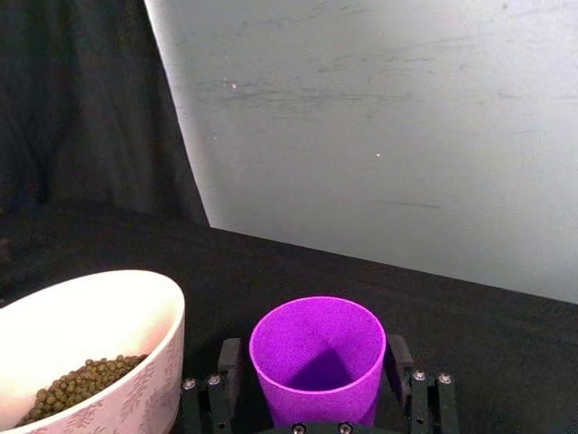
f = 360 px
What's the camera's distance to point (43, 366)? about 24.2 cm
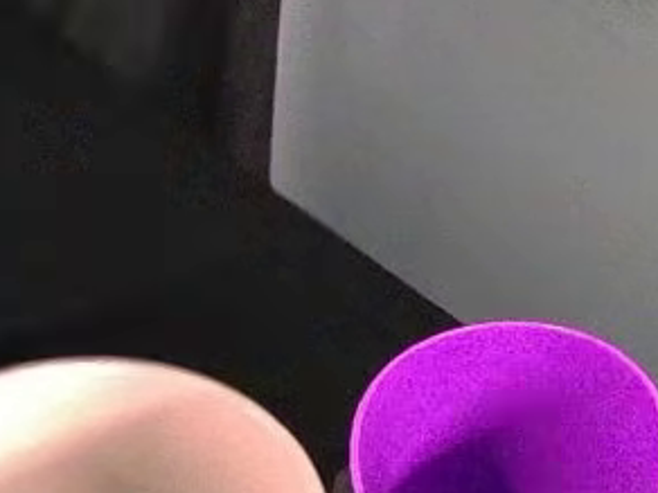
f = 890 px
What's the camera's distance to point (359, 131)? about 93.1 cm
